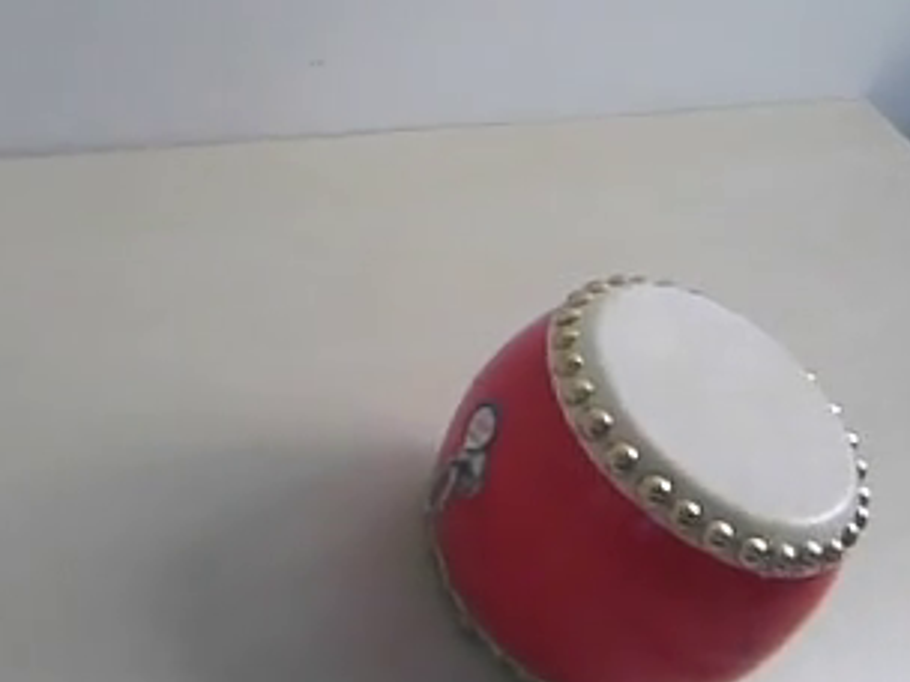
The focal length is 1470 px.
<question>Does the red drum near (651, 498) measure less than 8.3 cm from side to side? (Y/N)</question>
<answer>N</answer>
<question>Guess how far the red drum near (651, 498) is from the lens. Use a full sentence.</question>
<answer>The distance from the camera to the red drum near (651, 498) is 43.7 cm.</answer>
